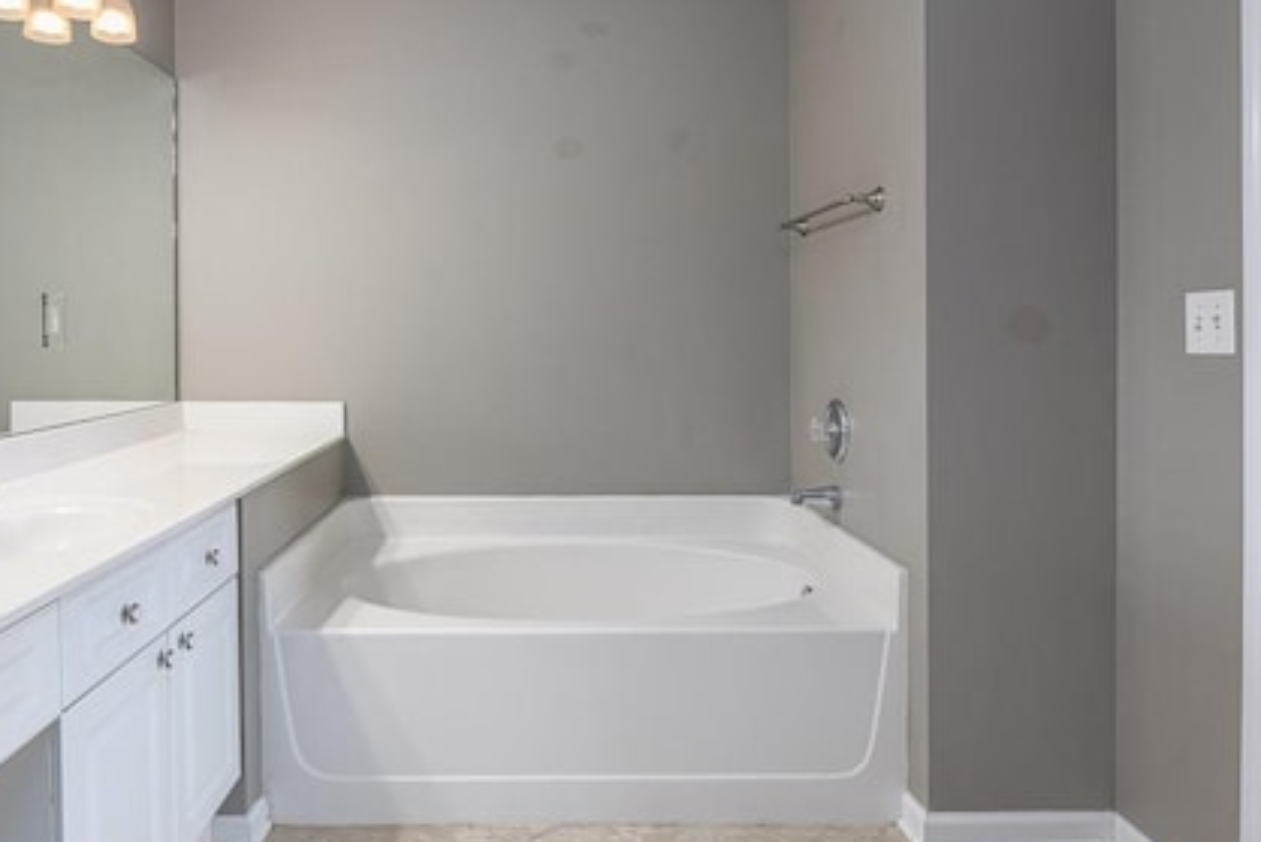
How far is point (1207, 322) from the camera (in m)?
1.606
